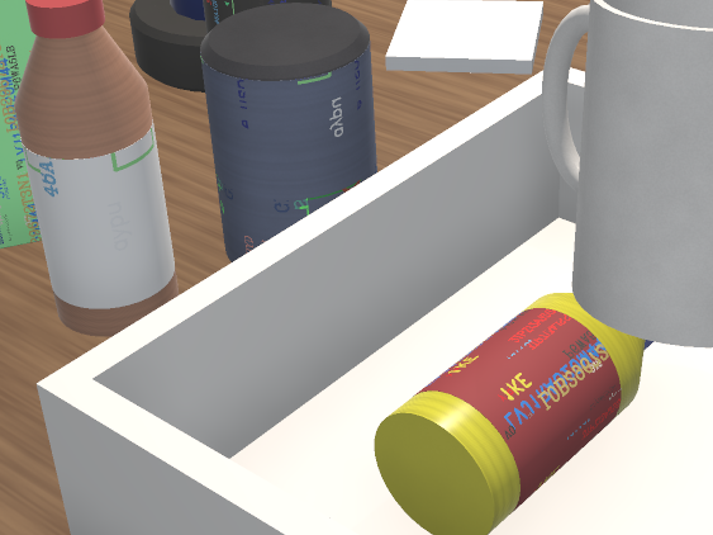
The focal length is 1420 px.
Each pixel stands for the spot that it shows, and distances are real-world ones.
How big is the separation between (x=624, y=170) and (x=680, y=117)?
29 mm

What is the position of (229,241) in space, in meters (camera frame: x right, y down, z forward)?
(-0.058, -0.012, 0.652)

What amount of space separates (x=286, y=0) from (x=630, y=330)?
11.40 inches

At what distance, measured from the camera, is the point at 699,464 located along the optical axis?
1.730 ft

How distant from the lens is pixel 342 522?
512 millimetres

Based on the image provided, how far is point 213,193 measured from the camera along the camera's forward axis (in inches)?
28.47

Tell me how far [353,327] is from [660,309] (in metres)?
0.137

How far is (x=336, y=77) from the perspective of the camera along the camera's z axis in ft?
1.950

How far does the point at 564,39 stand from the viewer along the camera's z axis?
542 mm

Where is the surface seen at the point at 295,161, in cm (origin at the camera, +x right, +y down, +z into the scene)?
(-2.6, -4.5, 60.8)

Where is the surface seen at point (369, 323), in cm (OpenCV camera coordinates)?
(0.5, 2.3, 58.6)

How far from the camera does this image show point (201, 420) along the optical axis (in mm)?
524

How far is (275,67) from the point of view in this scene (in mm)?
587

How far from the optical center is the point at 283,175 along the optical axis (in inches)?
24.07

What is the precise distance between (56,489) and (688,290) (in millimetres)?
247

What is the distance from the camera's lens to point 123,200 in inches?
23.23

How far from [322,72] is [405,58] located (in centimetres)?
24.4
